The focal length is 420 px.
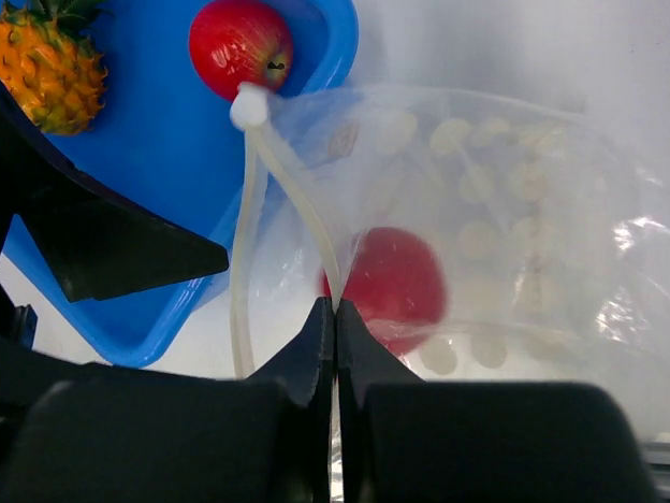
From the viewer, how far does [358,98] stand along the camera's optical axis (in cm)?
35.9

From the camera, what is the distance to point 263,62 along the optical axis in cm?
32.5

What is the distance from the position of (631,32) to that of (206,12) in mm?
314

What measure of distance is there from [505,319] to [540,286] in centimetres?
3.8

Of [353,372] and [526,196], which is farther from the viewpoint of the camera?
[526,196]

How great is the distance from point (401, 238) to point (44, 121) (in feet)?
1.121

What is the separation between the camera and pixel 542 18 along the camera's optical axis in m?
0.314

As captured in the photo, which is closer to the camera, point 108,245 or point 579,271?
point 108,245

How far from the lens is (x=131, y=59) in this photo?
43.0cm

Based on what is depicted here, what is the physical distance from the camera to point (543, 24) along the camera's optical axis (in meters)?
0.315

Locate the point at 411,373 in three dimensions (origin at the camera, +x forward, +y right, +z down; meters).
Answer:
(0.082, 0.015, 0.024)

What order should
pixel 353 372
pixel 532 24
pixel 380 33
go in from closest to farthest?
pixel 353 372
pixel 532 24
pixel 380 33

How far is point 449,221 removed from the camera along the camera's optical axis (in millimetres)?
343

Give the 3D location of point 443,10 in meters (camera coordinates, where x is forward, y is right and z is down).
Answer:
(0.336, 0.088, -0.194)

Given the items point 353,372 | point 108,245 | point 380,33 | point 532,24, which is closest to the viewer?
point 353,372

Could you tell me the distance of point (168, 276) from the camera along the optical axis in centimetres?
21.1

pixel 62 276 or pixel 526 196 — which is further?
pixel 526 196

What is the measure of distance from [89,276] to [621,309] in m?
0.354

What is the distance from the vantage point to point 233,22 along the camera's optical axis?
31.4cm

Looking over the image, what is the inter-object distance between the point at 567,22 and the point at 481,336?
250 mm

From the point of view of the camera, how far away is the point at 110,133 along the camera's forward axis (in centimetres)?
44.7

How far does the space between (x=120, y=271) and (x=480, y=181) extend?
0.865ft

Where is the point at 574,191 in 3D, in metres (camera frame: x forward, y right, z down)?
(0.315, 0.182, -0.045)
